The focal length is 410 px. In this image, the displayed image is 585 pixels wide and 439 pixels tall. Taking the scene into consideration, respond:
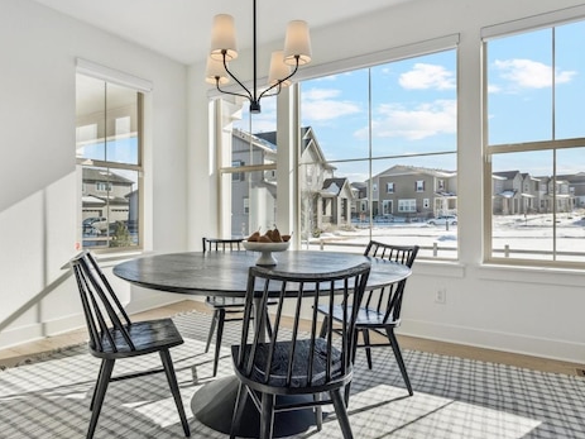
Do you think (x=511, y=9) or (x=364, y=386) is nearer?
(x=364, y=386)

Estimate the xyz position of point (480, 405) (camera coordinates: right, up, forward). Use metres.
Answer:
(1.02, -1.02, 2.38)

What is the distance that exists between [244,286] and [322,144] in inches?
106

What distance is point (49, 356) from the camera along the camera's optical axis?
9.56 feet

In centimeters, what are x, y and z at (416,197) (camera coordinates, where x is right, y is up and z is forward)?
(108, 19, 376)

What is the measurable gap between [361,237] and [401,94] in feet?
4.41

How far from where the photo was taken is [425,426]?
213cm

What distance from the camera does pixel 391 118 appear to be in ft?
12.6

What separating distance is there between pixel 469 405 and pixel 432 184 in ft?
6.20

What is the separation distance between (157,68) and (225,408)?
376 cm

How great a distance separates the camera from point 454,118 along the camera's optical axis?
141 inches

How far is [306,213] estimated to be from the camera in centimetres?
429

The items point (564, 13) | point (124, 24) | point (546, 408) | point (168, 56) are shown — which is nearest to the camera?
point (546, 408)

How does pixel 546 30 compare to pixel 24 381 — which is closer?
pixel 24 381

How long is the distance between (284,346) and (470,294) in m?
2.09

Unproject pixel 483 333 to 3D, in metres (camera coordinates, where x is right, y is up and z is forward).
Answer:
(1.48, -0.89, 3.40)

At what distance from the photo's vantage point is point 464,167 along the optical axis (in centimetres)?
349

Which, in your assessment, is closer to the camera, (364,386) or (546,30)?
(364,386)

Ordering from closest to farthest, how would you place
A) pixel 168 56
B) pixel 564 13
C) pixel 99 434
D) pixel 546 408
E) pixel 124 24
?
pixel 99 434 → pixel 546 408 → pixel 564 13 → pixel 124 24 → pixel 168 56

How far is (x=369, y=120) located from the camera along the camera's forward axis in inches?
155

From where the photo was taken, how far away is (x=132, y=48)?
13.7 feet

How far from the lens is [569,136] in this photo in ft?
10.5

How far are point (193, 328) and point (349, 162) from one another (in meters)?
2.16
